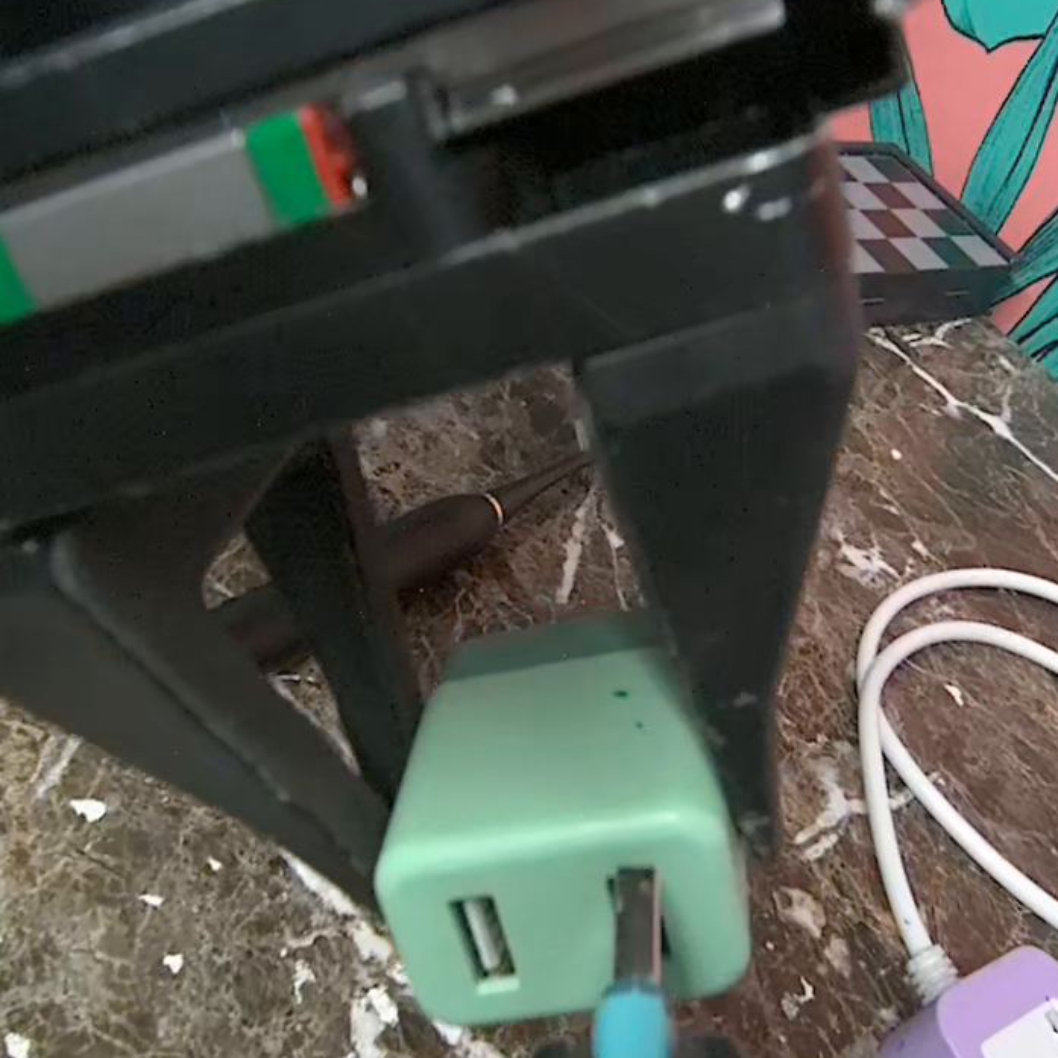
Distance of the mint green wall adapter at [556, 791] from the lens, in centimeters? 11.6
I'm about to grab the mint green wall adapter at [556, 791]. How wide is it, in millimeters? 38
